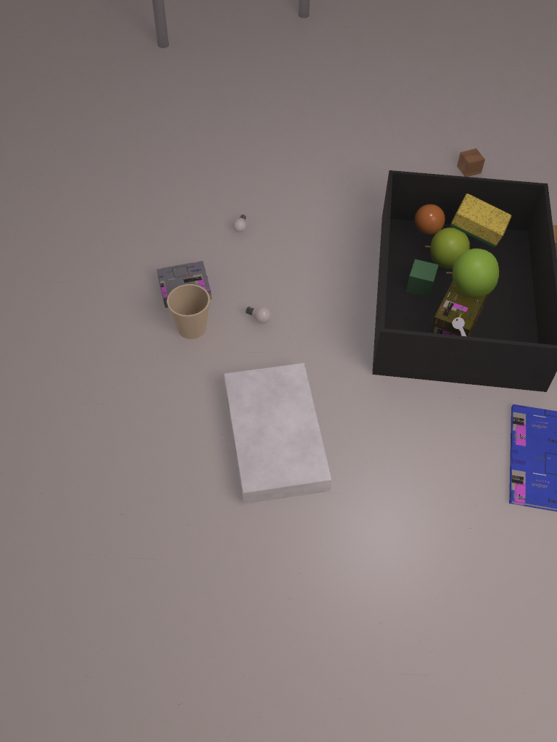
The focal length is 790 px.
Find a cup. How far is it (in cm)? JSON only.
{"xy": [188, 305], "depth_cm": 142.9}
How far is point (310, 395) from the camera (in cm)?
130.6
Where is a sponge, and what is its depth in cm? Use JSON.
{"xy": [481, 220], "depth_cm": 145.2}
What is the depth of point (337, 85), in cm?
187.7
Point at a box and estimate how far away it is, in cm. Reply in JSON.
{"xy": [275, 433], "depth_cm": 126.3}
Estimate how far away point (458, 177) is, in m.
1.50
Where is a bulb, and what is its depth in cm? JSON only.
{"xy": [259, 314], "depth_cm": 142.3}
